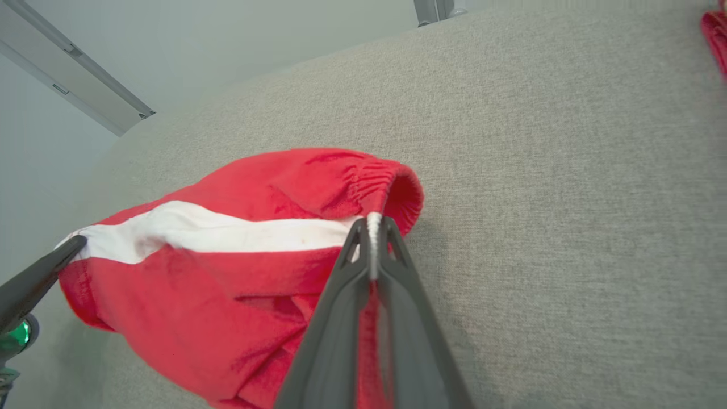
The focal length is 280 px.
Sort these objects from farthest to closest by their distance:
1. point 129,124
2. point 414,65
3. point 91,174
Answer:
point 129,124 → point 91,174 → point 414,65

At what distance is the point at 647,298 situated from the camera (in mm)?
116

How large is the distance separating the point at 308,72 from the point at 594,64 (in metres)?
0.288

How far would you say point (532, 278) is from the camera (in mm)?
137

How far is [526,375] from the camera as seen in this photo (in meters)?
0.120

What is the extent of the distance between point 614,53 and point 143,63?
3.607ft

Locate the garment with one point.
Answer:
[227, 272]

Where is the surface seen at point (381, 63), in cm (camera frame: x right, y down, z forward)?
(2.0, -14.6, 29.3)

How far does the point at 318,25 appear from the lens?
2.041 ft

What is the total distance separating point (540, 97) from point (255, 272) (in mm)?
210

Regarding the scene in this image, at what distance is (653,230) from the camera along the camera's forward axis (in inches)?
5.00

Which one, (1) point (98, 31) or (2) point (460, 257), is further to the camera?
(1) point (98, 31)

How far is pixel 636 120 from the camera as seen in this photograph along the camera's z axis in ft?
0.513

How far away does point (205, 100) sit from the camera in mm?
446

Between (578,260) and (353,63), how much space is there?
0.287 m

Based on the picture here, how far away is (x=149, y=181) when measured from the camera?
1.152ft

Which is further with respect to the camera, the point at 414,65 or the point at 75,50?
the point at 75,50

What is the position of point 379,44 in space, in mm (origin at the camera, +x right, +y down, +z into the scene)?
(20, -190, 332)
